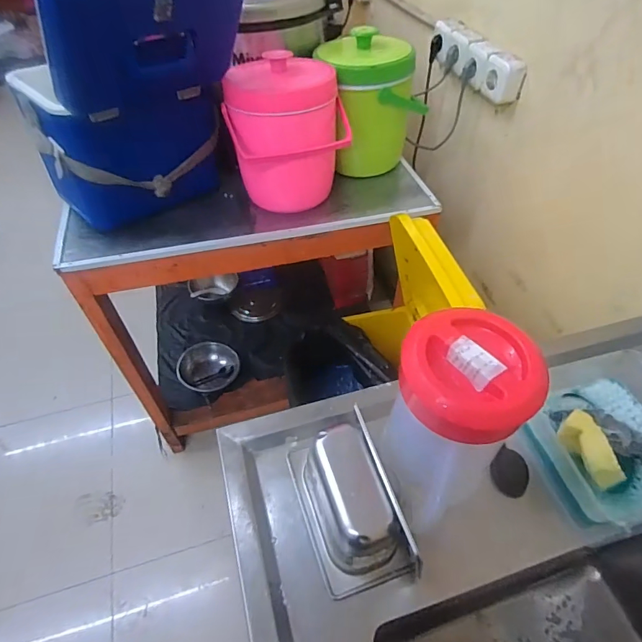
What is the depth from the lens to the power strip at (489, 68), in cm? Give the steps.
Edge pixels: (433, 31), (523, 85)
Actual span across the view ~ 24.3 cm
Span in pixels = sqrt((523 - 433)**2 + (85 - 31)**2) = 105 px
Focal length ~ 430 px
Depth = focal length * actual span / span in pixels = 430 * 24.3 / 105 = 99.5 cm
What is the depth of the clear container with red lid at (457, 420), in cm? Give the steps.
Edge pixels: (470, 308), (424, 533)
Actual span across the view ~ 25.1 cm
Span in pixels = sqrt((470 - 424)**2 + (533 - 308)**2) = 230 px
Depth = focal length * actual span / span in pixels = 430 * 25.1 / 230 = 46.9 cm
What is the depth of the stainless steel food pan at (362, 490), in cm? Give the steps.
Edge pixels: (325, 428), (378, 586)
Actual span across the view ~ 19.4 cm
Span in pixels = sqrt((378 - 325)**2 + (586 - 428)**2) = 167 px
Depth = focal length * actual span / span in pixels = 430 * 19.4 / 167 = 50.0 cm
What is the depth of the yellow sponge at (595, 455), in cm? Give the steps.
Edge pixels: (568, 415), (624, 481)
Actual span across the view ~ 10.2 cm
Span in pixels = sqrt((624 - 568)**2 + (481 - 415)**2) = 87 px
Depth = focal length * actual span / span in pixels = 430 * 10.2 / 87 = 50.4 cm
